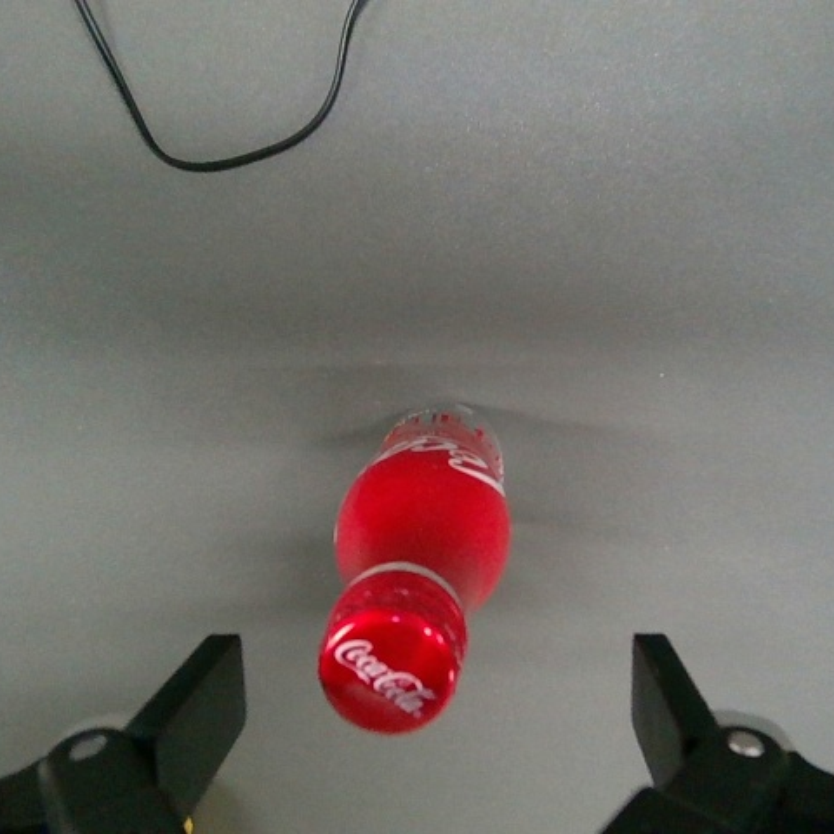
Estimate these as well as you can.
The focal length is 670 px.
(1) If the end effector travels 30 millimeters straight along where it's pointed, does it stop short of the bottle?
1. Yes
2. No
Solution: 2.
(2) Which direction, up or down in its own view, must the hand go to point right at the bottle?
1. up
2. down
Solution: 1.
